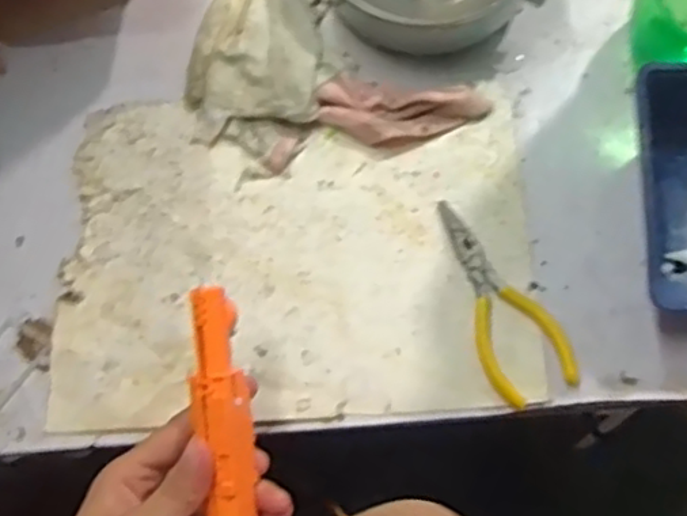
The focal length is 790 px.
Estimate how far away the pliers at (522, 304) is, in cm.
46.3
